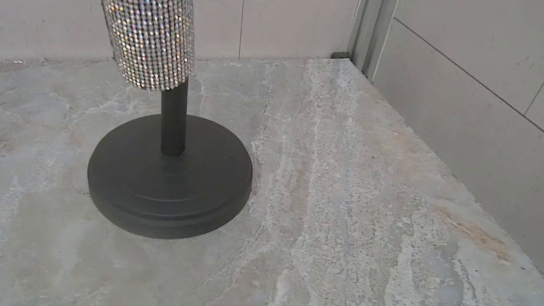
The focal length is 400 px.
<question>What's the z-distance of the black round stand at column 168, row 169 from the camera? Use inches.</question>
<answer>10.9 inches.</answer>
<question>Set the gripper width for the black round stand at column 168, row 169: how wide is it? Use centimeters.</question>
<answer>11.1 centimeters.</answer>
